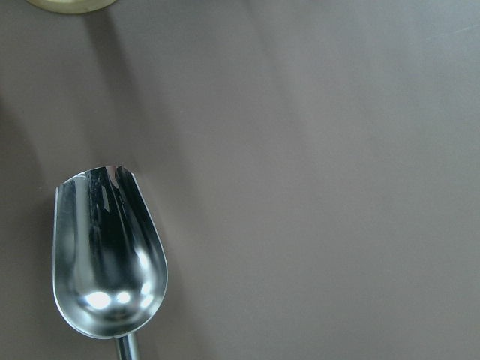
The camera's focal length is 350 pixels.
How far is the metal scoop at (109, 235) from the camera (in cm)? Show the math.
True size ≈ 14.9 cm
Opposite edges: (109, 166), (109, 337)
Apparent size = 337 - 166 = 171 px
Distance = focal length × true size / apparent size = 350 × 14.9 / 171 = 30.5 cm
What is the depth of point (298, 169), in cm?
34.5
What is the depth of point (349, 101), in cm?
34.7
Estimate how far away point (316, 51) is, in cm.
34.3
